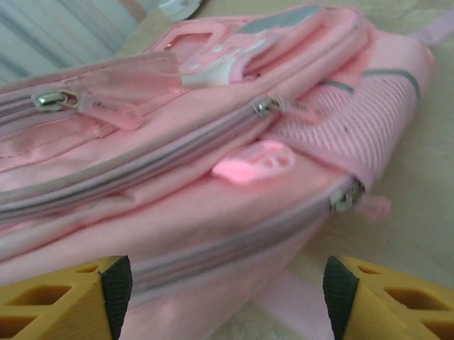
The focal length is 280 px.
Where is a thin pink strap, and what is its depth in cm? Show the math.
Pixel: (287, 297)
Opposite edges: (288, 325), (315, 288)
Apparent size = sqrt((315 - 288)^2 + (325 - 288)^2) = 46 px
Real size: about 3.5 cm
Depth = focal length * real size / apparent size = 280 * 3.5 / 46 = 21.3 cm
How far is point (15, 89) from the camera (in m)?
0.126
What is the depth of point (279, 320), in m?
0.214
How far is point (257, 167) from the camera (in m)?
0.139
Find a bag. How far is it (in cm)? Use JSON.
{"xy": [194, 157], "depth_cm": 14.6}
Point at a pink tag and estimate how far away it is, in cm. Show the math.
Pixel: (267, 159)
Opposite edges: (213, 173), (292, 152)
Apparent size = sqrt((292 - 213)^2 + (173 - 152)^2) = 82 px
Real size: about 4.3 cm
Depth = focal length * real size / apparent size = 280 * 4.3 / 82 = 14.7 cm
